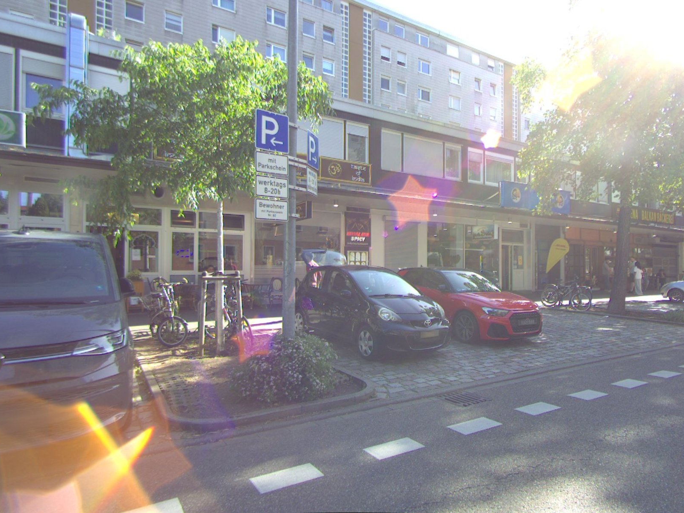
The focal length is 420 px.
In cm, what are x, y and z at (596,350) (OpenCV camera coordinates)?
(465, 166, 753)

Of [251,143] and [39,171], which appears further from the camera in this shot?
[39,171]

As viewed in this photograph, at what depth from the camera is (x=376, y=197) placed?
14146 mm

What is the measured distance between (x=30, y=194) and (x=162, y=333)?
6.43 meters

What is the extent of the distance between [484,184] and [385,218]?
6046 millimetres

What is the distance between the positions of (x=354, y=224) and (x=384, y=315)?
9203mm

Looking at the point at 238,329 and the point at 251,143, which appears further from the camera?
the point at 238,329

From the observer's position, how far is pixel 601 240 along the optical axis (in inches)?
938

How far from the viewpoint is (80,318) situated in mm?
3494

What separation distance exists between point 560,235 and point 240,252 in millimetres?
14965

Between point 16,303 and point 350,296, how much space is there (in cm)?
458

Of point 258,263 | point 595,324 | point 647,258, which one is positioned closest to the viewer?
point 595,324

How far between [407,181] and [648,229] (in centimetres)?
1908

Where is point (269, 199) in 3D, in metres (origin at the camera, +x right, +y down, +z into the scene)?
(-0.80, -0.61, 4.73)

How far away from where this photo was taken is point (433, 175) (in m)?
17.9

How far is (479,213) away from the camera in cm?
1807

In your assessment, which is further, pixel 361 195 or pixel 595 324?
pixel 361 195

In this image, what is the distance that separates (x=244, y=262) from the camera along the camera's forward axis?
44.9 feet

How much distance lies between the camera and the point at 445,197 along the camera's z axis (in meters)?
18.2

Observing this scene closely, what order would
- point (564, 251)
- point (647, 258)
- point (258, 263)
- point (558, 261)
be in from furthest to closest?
point (647, 258) > point (564, 251) > point (558, 261) > point (258, 263)

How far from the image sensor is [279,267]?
14266 mm

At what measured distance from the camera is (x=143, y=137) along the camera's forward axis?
6.33m

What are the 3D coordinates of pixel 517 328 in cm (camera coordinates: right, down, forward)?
(340, 133, 802)
